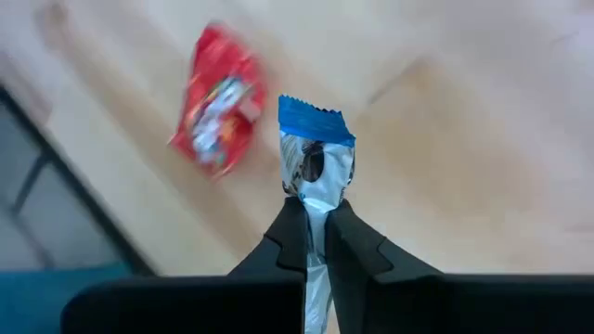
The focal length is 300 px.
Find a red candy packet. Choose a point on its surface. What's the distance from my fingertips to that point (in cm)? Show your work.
Where the fingertips would meet: at (324, 215), depth ≈ 10.9 cm
Red candy packet: at (225, 91), depth ≈ 16.8 cm
Forward = object depth - fingertip depth = 16.8 - 10.9 = 5.9 cm
Right of the fingertips ≈ -4.9 cm
Down from the fingertips ≈ -5.9 cm
Distance = sqrt(forward^2 + right^2 + down^2) = sqrt(5.9^2 + (-4.9)^2 + (-5.9)^2) = 9.7 cm
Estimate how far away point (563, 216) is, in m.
0.133
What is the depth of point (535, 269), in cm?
14.0
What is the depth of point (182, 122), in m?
0.182
